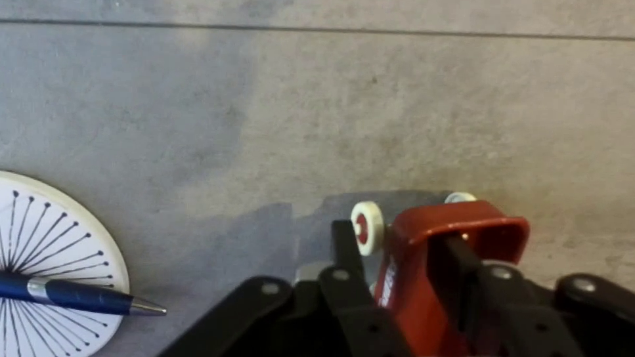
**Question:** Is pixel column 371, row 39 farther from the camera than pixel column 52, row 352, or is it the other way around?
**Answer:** My answer is pixel column 52, row 352.

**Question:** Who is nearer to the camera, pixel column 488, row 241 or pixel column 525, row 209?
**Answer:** Pixel column 488, row 241 is the nearer one.

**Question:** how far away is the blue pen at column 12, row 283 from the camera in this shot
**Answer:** Roughly 20.1 cm.

